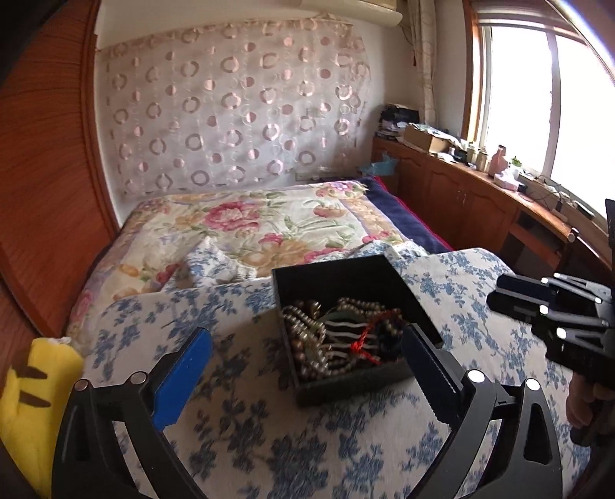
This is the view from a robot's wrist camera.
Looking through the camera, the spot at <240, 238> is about 0.907m away.
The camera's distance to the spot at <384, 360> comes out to 0.194m.
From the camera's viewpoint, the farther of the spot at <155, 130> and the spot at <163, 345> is the spot at <155, 130>.
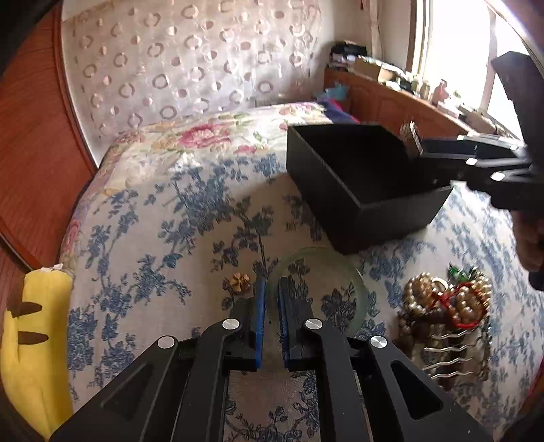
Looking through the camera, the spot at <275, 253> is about 0.166m away.
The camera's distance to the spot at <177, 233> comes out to 0.179m.
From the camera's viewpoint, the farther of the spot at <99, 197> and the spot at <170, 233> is the spot at <99, 197>.
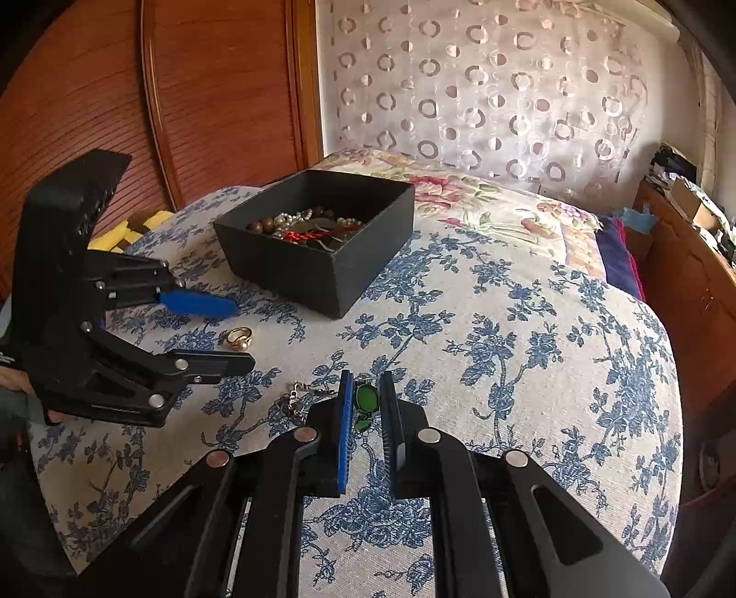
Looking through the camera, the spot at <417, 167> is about 1.252m away.
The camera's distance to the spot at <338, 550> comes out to 0.098m.
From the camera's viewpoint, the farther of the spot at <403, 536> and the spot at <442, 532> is the spot at <403, 536>.
